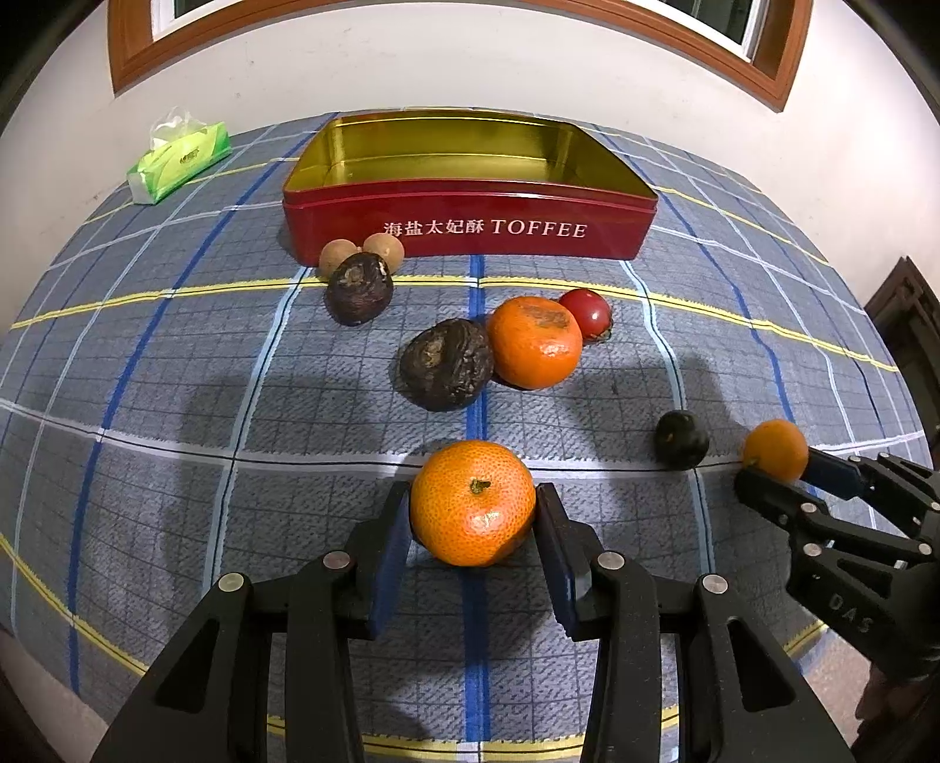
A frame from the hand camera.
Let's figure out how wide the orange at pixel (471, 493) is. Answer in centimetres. 3.8
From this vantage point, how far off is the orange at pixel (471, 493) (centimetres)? 10.1
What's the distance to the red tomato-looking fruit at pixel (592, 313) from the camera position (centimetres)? 15.9
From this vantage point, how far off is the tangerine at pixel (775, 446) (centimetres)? 12.3
